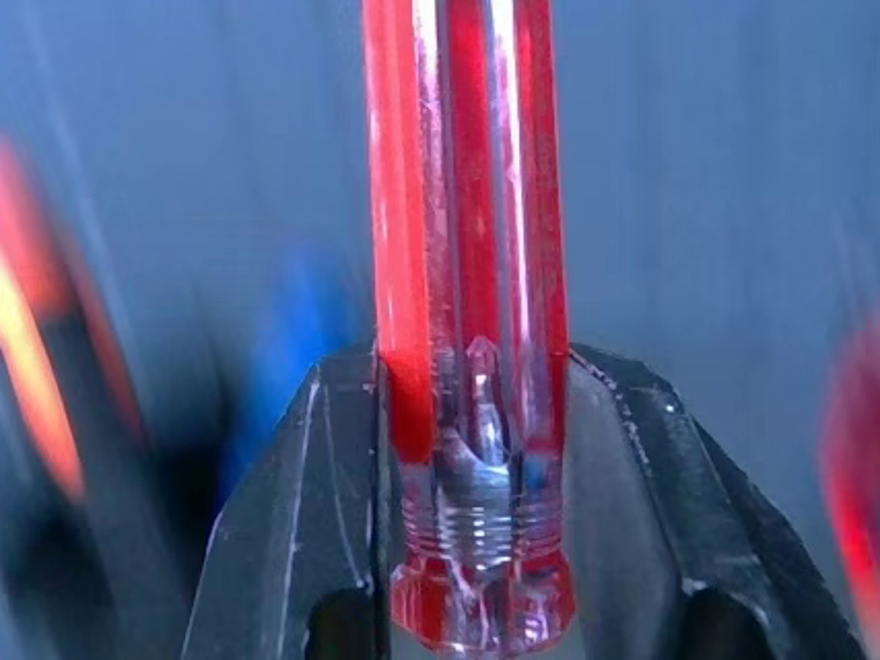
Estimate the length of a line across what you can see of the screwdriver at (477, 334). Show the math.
True span: about 2.3 cm
Opposite edges: (377, 340), (564, 330)
Span in the image = sqrt((564 - 377)^2 + (340 - 330)^2) = 187 px
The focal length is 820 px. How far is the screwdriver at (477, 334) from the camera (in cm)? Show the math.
Depth = focal length * true span / span in the image = 820 * 2.3 / 187 = 10.1 cm
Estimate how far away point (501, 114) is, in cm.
9.4
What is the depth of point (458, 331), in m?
0.10
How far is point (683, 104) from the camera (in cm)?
18.5
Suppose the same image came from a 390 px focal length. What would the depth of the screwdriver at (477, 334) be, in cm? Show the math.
Depth = focal length * true span / span in the image = 390 * 2.3 / 187 = 4.8 cm
